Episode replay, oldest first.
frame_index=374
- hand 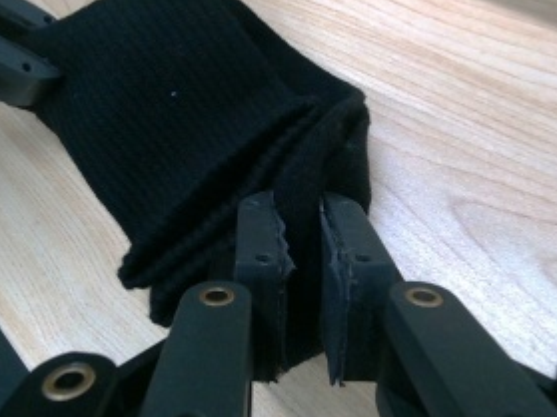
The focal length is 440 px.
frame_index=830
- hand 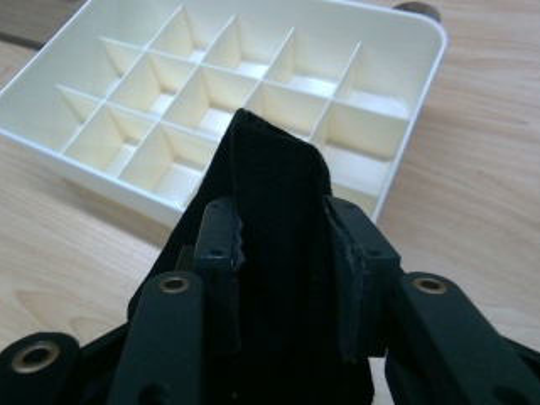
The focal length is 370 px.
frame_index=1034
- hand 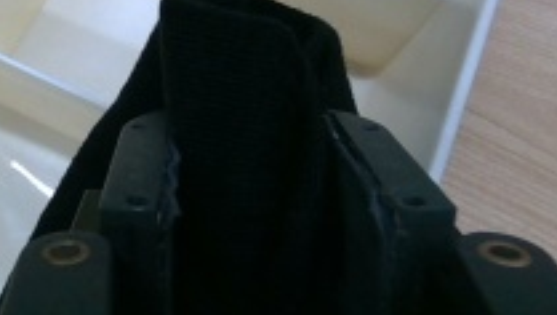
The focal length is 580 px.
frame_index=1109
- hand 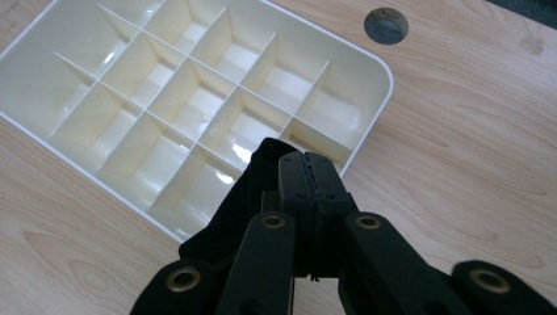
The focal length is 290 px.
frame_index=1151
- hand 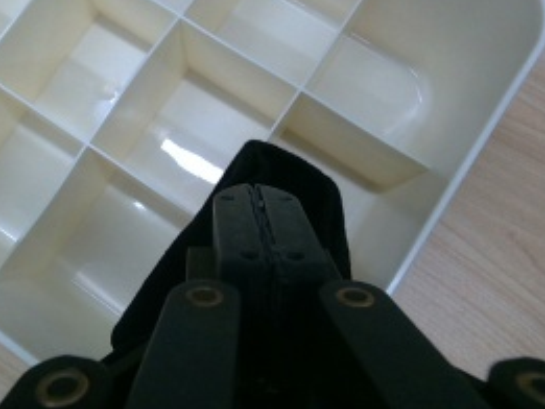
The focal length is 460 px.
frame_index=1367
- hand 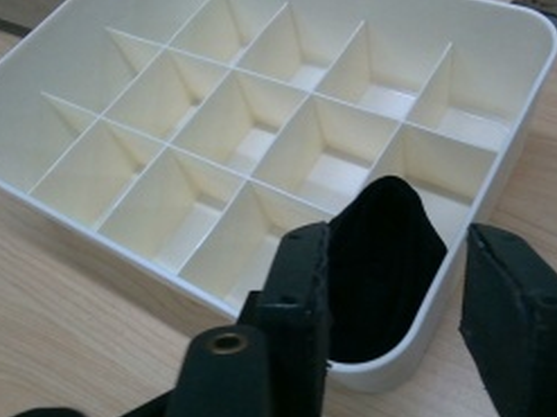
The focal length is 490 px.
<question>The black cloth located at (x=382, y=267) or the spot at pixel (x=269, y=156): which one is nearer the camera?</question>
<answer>The black cloth located at (x=382, y=267).</answer>
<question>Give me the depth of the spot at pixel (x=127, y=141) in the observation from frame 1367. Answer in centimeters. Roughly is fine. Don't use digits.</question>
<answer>Thirty-two centimetres.</answer>
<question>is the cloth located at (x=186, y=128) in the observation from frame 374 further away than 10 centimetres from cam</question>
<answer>Yes.</answer>
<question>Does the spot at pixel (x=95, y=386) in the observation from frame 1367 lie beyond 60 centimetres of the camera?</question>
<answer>No.</answer>
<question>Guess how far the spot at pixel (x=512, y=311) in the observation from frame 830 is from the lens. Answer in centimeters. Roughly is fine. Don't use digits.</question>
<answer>Twenty-four centimetres.</answer>
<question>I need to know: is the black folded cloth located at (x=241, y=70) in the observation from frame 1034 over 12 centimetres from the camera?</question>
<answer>No.</answer>
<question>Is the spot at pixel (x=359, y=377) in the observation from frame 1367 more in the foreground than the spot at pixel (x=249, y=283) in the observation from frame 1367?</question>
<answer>Yes.</answer>
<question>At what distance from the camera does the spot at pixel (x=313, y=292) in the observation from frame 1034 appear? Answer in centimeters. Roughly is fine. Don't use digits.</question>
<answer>Nine centimetres.</answer>
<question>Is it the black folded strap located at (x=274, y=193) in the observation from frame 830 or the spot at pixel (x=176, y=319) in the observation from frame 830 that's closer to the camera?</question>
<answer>The spot at pixel (x=176, y=319) in the observation from frame 830.</answer>
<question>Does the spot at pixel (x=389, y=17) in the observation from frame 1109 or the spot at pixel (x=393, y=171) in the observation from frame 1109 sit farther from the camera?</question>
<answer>The spot at pixel (x=389, y=17) in the observation from frame 1109.</answer>
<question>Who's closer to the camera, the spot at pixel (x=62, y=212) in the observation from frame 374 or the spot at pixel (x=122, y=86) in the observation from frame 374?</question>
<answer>The spot at pixel (x=122, y=86) in the observation from frame 374.</answer>
